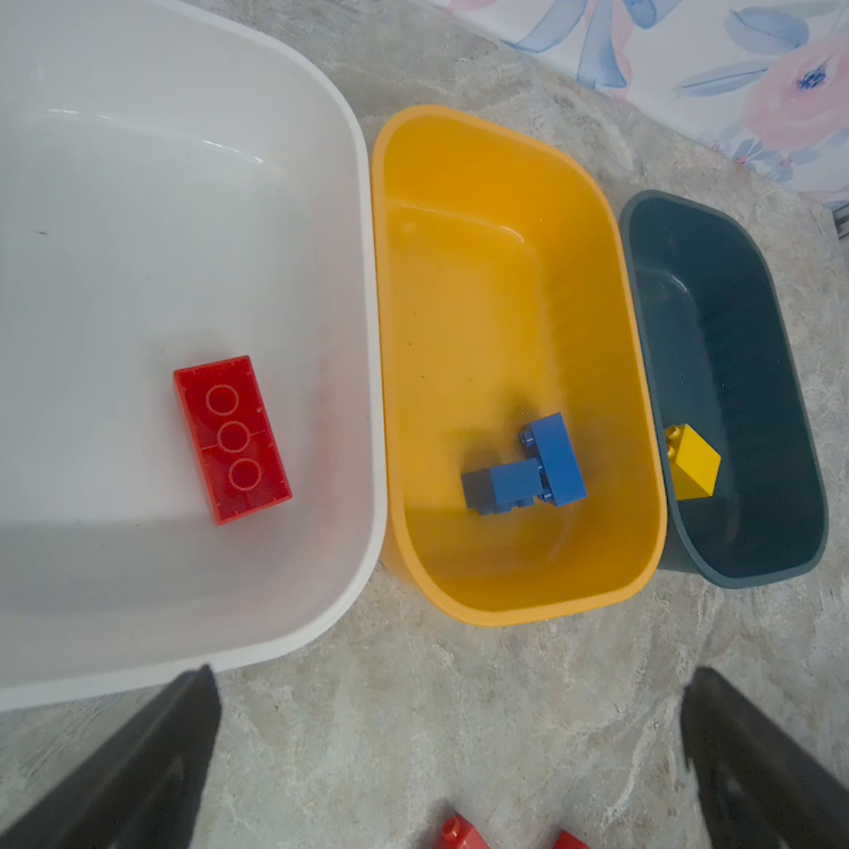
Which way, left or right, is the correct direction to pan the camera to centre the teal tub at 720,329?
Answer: right
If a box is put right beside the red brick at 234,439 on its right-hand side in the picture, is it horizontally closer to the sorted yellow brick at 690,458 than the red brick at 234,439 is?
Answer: yes
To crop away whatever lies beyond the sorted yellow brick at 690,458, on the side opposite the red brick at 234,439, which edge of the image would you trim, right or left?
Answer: right
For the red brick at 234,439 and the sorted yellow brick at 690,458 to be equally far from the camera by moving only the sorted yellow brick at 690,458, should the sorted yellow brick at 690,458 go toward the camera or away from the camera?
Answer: toward the camera
